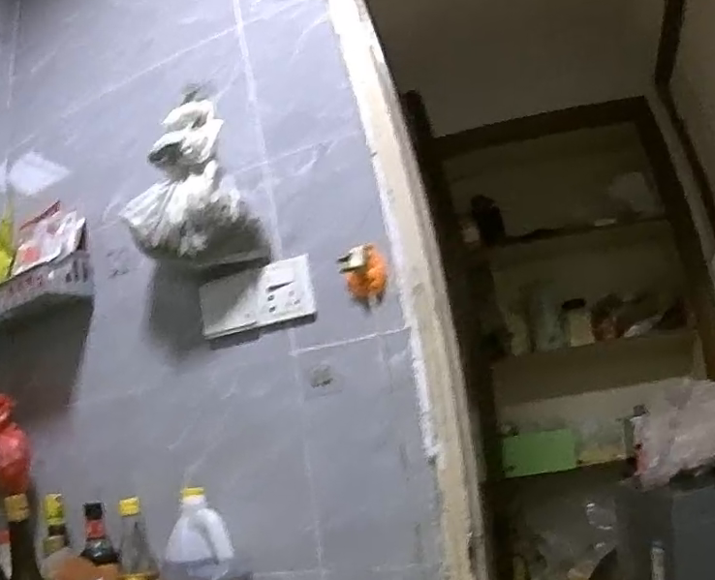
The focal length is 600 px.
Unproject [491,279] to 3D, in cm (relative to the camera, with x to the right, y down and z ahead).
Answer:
(46.9, -5.1, 206.1)

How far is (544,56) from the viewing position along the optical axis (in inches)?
77.71

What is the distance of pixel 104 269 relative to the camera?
37.23 inches

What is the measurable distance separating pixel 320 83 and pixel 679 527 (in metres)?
0.954

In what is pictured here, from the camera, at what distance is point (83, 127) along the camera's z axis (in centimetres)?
104.7

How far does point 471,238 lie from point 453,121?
1.541 ft

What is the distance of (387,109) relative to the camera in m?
0.866

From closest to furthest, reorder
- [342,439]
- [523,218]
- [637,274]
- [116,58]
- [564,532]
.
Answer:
[342,439]
[116,58]
[564,532]
[637,274]
[523,218]

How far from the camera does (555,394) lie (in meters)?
1.937

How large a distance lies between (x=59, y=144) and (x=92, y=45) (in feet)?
0.796

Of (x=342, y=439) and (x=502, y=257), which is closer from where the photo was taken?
(x=342, y=439)

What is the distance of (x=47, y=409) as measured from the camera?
0.920 meters

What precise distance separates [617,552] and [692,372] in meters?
0.727

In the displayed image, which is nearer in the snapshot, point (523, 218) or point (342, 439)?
point (342, 439)

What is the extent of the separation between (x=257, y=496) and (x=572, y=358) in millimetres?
1462

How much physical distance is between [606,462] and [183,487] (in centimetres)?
146.2

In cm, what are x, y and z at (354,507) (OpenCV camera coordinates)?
(0.0, 27.8, 73.4)

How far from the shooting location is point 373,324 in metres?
0.788

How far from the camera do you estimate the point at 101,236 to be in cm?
96.5

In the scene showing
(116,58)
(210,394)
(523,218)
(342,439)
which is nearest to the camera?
(342,439)

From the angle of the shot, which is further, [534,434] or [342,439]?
[534,434]

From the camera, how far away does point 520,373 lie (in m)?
1.980

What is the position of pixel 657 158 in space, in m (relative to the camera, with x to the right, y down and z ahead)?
(1.070, -0.520, 1.904)
